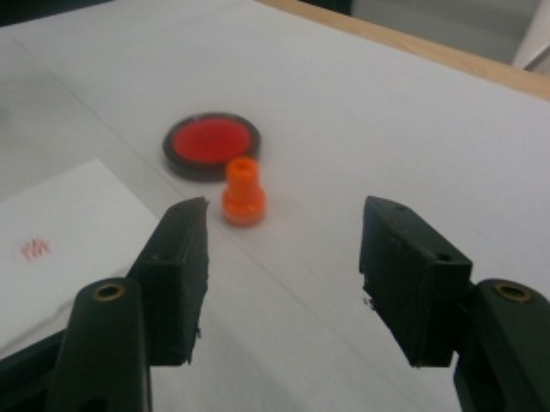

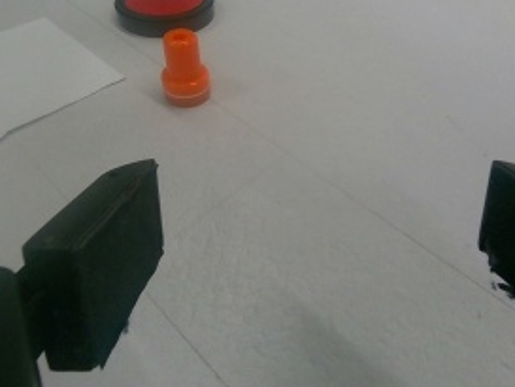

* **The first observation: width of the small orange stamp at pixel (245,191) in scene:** 23 millimetres
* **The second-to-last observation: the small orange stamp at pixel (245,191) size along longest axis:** 40 millimetres
